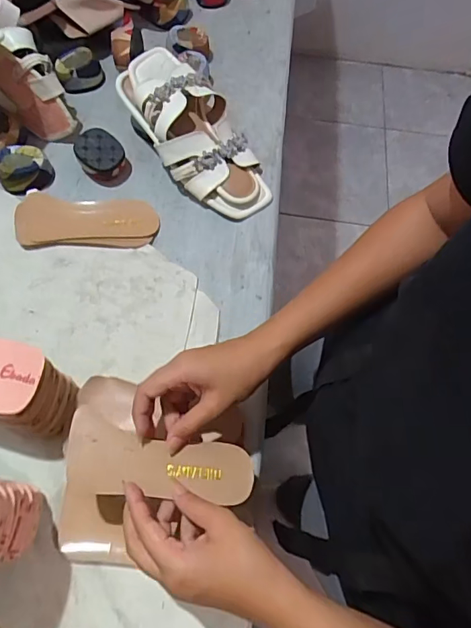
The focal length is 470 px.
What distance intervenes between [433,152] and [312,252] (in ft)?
1.93

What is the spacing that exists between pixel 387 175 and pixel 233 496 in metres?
1.39

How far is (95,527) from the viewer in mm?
434

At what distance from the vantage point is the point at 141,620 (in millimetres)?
418

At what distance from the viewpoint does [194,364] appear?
1.287ft

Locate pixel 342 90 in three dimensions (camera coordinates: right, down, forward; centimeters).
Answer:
(38.0, -79.6, 158.6)

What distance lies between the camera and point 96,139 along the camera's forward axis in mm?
537

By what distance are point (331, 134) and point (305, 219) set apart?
0.35 metres

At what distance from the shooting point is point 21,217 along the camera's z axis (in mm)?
522

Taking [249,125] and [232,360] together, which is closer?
[232,360]

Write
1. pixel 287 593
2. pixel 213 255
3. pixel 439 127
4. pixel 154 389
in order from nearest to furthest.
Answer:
pixel 287 593
pixel 154 389
pixel 213 255
pixel 439 127

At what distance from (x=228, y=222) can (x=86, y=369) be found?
0.23 metres

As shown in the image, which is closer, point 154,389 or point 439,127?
point 154,389

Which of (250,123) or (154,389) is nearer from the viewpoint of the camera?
(154,389)

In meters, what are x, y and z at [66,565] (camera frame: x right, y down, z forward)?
(-0.146, 0.213, 0.425)

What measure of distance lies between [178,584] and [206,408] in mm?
116

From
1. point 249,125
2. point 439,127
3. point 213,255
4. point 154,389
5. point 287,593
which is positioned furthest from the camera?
point 439,127

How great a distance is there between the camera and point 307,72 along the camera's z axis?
1.55 m

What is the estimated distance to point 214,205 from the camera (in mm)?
547

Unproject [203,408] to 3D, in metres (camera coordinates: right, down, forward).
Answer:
(-0.026, 0.074, 0.388)

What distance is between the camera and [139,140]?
1.902 ft

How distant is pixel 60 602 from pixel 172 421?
0.571ft

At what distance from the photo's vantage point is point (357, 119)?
1584 millimetres
